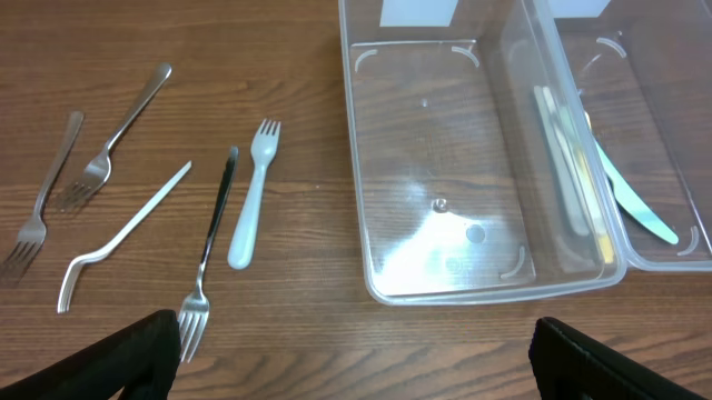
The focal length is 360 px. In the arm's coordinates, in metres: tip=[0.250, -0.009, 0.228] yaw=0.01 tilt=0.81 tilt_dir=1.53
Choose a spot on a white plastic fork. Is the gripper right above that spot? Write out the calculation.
White plastic fork: at (265, 140)
Spot straight below the gripper: (340, 332)
Gap right in the image ~ -0.081 m
Gap up in the image ~ 0.182 m
Image right, in the arm's axes = (cos(yaw), sin(yaw)) = (cos(0.01), sin(0.01)) = (1.000, 0.010)
Image up, in the arm's axes = (-sin(yaw), cos(yaw)) = (-0.010, 1.000)
Move = gap right * image right + gap up * image up = -0.081 * (1.000, 0.010) + 0.182 * (-0.010, 1.000) = (-0.083, 0.181) m
Goal = tip + move = (0.250, -0.009) + (-0.083, 0.181) = (0.167, 0.172) m
Distance to move = sqrt((-0.083)**2 + 0.181**2) = 0.199 m
Lined up (within 0.02 m)? 0.199 >= 0.02, so no
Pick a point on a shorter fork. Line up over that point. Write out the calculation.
Shorter fork: at (33, 232)
Spot straight below the gripper: (340, 332)
Gap right in the image ~ -0.285 m
Gap up in the image ~ 0.082 m
Image right, in the arm's axes = (cos(yaw), sin(yaw)) = (cos(0.01), sin(0.01)) = (1.000, 0.010)
Image up, in the arm's axes = (-sin(yaw), cos(yaw)) = (-0.010, 1.000)
Move = gap right * image right + gap up * image up = -0.285 * (1.000, 0.010) + 0.082 * (-0.010, 1.000) = (-0.286, 0.079) m
Goal = tip + move = (0.250, -0.009) + (-0.286, 0.079) = (-0.036, 0.070) m
Distance to move = sqrt((-0.286)**2 + 0.079**2) = 0.297 m
Lined up before moving (within 0.02 m)? 0.297 >= 0.02, so no
